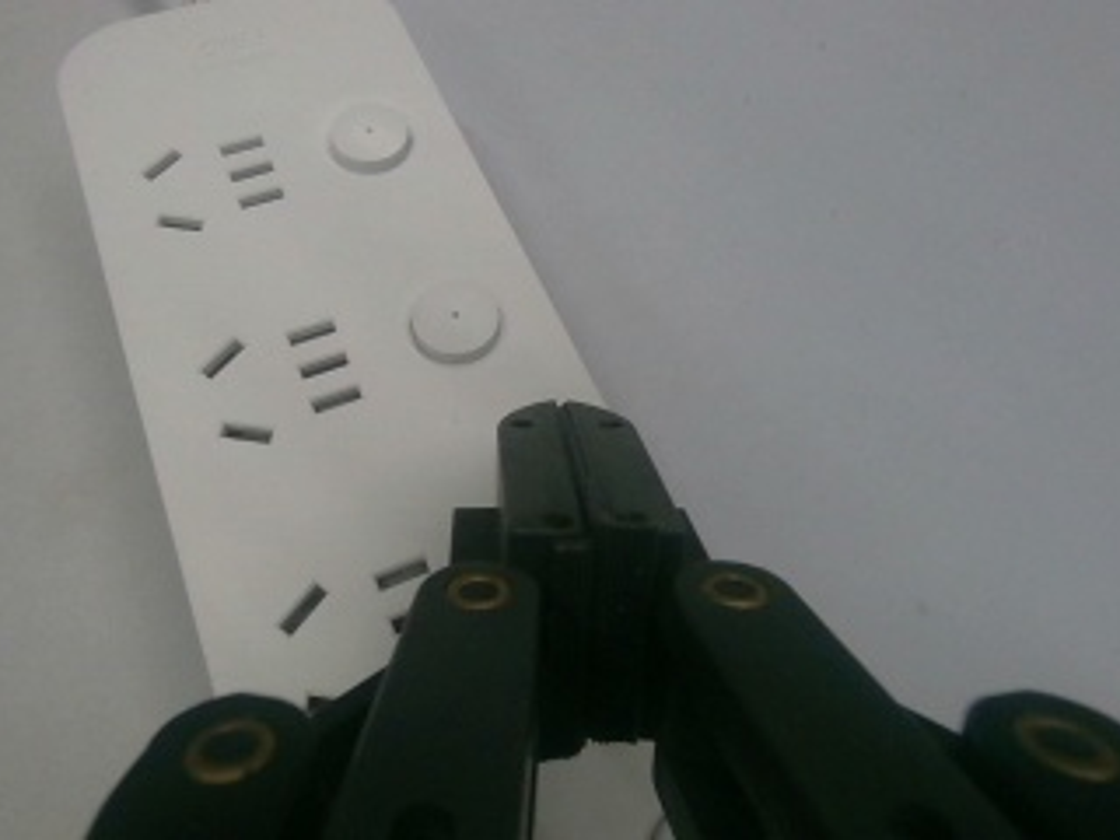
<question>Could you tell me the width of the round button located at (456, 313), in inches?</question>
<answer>Approximately 0.6 in.</answer>
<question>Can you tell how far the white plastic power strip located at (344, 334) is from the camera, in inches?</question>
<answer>Maybe 4.8 in.</answer>
